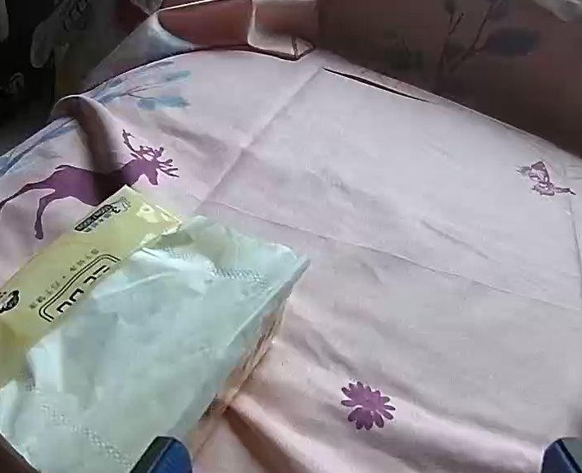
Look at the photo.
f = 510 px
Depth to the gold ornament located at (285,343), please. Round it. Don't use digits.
Can't see any gold ornament
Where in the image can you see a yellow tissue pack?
(109,331)
